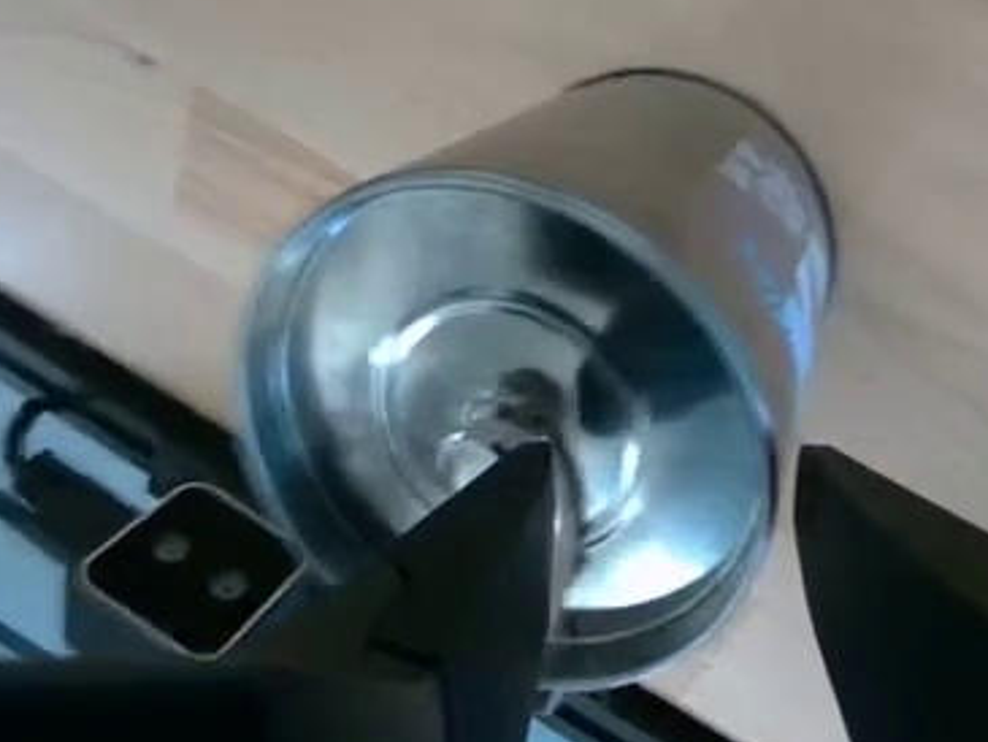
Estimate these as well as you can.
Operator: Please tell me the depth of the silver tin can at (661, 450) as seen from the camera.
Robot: 10.9 cm
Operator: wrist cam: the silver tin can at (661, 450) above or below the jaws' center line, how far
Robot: up by 0.3 cm
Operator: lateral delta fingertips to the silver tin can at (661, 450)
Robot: left by 0.3 cm
